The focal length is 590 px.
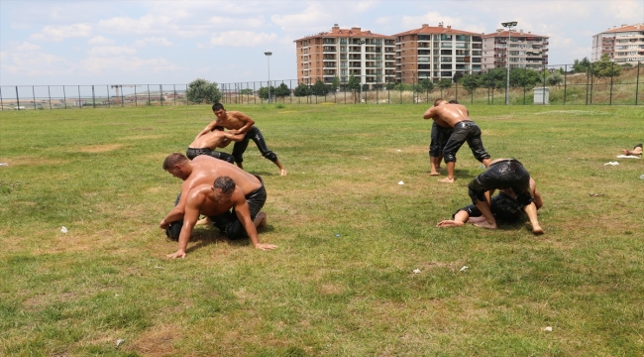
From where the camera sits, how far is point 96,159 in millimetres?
15031

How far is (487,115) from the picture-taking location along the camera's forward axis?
3177 cm

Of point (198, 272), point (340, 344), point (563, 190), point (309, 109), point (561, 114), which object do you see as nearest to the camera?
point (340, 344)

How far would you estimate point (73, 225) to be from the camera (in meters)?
7.84

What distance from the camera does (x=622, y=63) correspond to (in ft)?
218

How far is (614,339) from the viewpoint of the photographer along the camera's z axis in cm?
412

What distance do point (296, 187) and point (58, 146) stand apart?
36.3 feet

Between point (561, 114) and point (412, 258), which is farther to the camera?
point (561, 114)

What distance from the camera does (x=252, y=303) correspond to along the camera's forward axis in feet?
16.0

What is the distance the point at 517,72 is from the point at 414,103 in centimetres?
1168

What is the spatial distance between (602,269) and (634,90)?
4656cm

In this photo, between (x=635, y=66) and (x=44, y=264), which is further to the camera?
(x=635, y=66)

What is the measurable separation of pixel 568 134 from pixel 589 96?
33.0 m

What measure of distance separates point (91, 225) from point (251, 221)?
265cm

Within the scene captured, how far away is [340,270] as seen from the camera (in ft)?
18.7

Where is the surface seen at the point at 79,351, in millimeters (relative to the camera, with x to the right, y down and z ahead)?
(-1663, 1187, 4078)

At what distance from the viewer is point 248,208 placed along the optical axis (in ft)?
21.5

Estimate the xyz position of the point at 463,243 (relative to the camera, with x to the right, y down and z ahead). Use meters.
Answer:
(1.56, 0.72, 6.55)

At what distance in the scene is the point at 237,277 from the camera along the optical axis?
554cm

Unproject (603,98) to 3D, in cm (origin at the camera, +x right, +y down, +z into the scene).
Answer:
(2213, -626, 4662)

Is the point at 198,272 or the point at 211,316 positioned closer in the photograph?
the point at 211,316

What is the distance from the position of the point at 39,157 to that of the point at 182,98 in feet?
196

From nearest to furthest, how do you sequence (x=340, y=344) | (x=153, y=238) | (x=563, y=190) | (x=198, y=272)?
(x=340, y=344) < (x=198, y=272) < (x=153, y=238) < (x=563, y=190)
